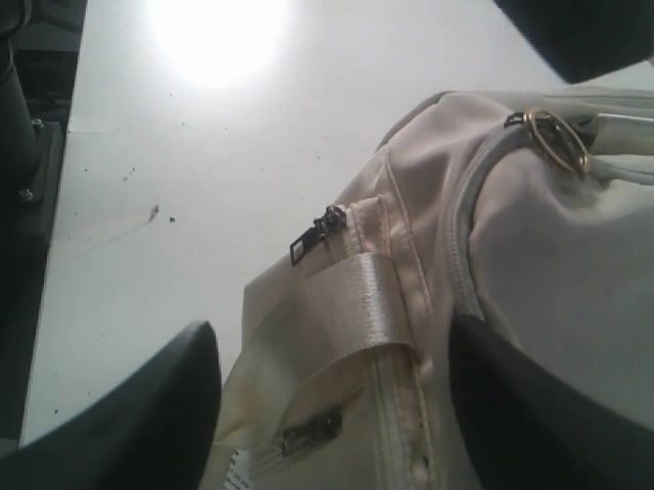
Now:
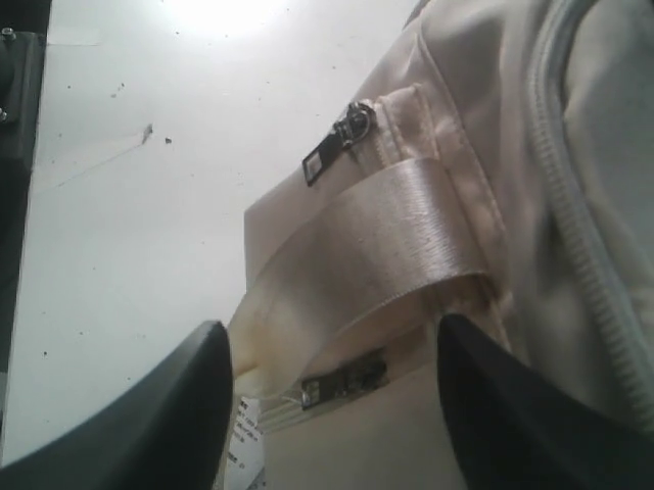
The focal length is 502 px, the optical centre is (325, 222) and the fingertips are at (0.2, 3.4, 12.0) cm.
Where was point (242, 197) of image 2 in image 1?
[237, 271]
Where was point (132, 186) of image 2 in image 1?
[139, 259]
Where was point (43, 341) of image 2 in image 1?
[55, 400]
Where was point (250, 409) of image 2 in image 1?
[239, 464]
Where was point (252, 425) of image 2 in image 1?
[240, 479]
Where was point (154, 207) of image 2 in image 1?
[158, 279]
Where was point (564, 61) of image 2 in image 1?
[474, 201]
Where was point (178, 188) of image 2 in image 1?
[180, 262]
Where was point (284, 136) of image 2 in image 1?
[274, 217]
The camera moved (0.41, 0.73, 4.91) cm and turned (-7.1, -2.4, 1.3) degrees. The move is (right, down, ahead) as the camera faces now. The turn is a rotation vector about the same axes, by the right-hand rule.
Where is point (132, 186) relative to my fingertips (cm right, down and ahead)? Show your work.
Same point in image 1: (139, 259)
Lens distortion: small
With the camera's turn undone = (139, 259) rotated by (7.1, 2.4, -1.3) degrees = (163, 201)
Parallax in x = 163 - 132 = 31 px
Pixels from centre = 163 - 325 = -162 px
Depth = (focal length * move right - pixels from centre * move ahead) / parallax = (502 * 0.41 - (-162) * 4.91) / 31 = (205.82 - (-795.42)) / 31 = 1001.24 / 31 = 32.3 cm
Right of the camera = (x - centre x) * depth / focal length = (132 - 325) * 32.3 / 502 = -12.4 cm
Down from the camera = (y - centre y) * depth / focal length = (186 - 222) * 32.3 / 502 = -2.3 cm
From the fingertips = (right, down, depth) - fingertips = (-12.4, -2.3, 32.3) - (0.2, 3.4, 12.0) = (-12.6, -5.7, 20.3) cm
Would the fingertips close on that exact spot? no
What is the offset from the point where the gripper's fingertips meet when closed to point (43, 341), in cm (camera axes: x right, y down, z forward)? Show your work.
Same point in image 1: (55, 400)
Lens distortion: small
With the camera's turn undone = (55, 400) rotated by (7.1, 2.4, -1.3) degrees = (94, 335)
Parallax in x = 94 - 43 = 51 px
Pixels from centre = 94 - 325 = -231 px
Depth = (focal length * move right - pixels from centre * move ahead) / parallax = (502 * 0.41 - (-231) * 4.91) / 51 = (205.82 - (-1134.21)) / 51 = 1340.03 / 51 = 26.3 cm
Right of the camera ≈ -14.6 cm
Down from the camera ≈ 6.2 cm
From the fingertips = (right, down, depth) - fingertips = (-14.6, 6.2, 26.3) - (0.2, 3.4, 12.0) = (-14.8, 2.8, 14.3) cm
Would the fingertips close on that exact spot? no
